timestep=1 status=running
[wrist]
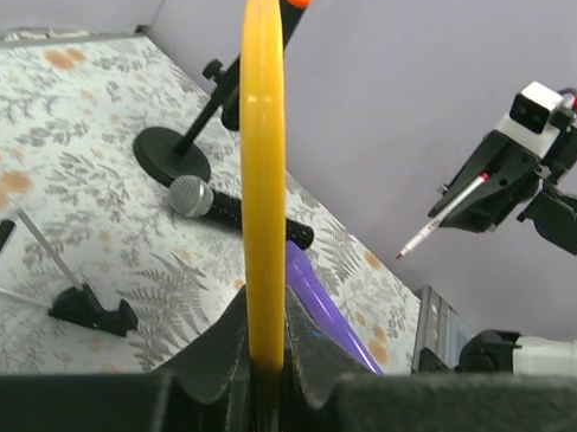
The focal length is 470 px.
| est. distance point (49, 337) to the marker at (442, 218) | 39 centimetres. |
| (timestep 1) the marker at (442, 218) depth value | 49 centimetres. |
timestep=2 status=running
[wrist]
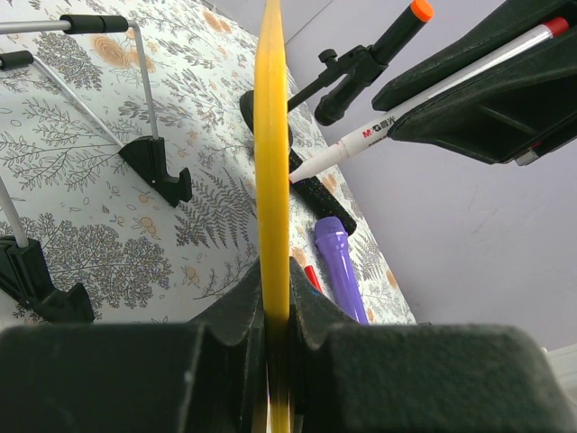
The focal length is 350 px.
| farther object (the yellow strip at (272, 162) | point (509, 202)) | Point (509, 202). |
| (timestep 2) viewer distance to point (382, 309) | 63 centimetres. |
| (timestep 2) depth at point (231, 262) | 37 centimetres. |
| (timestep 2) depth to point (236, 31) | 67 centimetres. |
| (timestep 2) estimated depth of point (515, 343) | 3 centimetres. |
